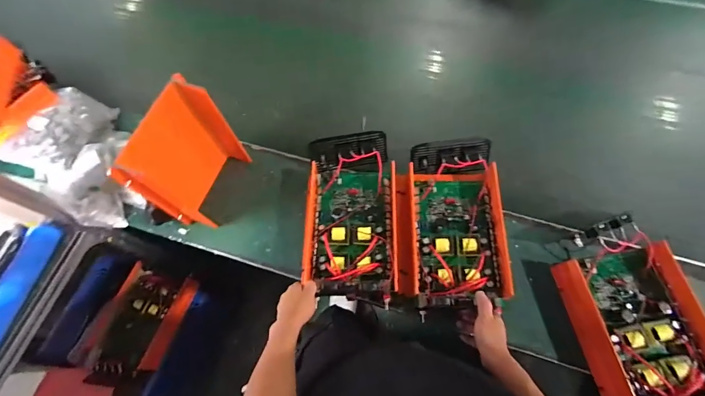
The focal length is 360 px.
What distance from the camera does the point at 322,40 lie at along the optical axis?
1.178m

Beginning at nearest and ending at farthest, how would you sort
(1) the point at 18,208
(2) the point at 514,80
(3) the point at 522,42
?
1. (1) the point at 18,208
2. (3) the point at 522,42
3. (2) the point at 514,80

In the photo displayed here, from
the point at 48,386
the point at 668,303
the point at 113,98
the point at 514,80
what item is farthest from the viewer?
the point at 113,98

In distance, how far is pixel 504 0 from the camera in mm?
1265

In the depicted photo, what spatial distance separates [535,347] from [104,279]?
1414 millimetres

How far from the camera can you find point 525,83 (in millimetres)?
1486

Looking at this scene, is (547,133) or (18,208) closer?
(18,208)

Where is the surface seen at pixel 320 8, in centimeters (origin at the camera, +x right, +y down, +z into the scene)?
(-10.6, -63.0, 117.8)

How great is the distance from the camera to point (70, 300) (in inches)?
48.97

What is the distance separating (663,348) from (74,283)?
1.637 m

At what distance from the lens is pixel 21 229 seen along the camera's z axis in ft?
2.579

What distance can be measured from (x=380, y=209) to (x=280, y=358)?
406 mm

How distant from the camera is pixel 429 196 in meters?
0.843

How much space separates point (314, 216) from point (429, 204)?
269mm

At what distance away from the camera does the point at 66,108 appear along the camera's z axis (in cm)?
88.6

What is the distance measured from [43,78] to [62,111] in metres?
0.110

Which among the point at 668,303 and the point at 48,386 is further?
the point at 48,386

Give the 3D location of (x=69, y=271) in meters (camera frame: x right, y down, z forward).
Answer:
(-0.702, 0.183, 0.886)

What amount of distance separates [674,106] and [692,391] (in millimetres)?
1079

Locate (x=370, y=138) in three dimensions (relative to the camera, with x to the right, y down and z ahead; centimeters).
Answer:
(4.5, -14.8, 88.8)

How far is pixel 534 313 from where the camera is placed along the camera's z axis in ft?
2.417

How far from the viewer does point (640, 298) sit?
2.262 ft

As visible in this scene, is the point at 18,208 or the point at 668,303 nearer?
the point at 668,303
